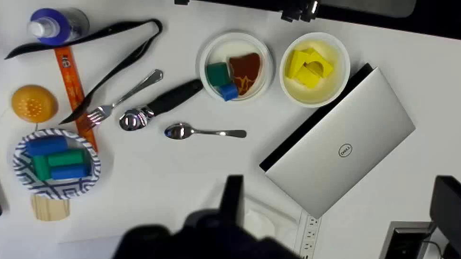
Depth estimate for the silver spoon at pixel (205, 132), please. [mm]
772 mm

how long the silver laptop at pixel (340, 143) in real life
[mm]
340 mm

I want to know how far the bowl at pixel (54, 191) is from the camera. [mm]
701 mm

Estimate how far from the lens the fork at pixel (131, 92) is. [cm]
68.9 cm

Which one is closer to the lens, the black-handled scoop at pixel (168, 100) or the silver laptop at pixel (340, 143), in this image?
the black-handled scoop

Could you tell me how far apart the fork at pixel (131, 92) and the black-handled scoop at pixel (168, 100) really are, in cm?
7.3 cm

